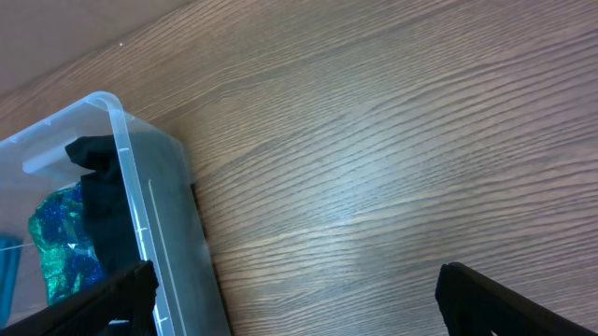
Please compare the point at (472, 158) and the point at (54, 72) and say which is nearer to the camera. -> point at (472, 158)
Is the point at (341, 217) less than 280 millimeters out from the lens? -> No
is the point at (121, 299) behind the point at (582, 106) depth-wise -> No
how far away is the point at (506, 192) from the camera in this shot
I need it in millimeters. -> 319
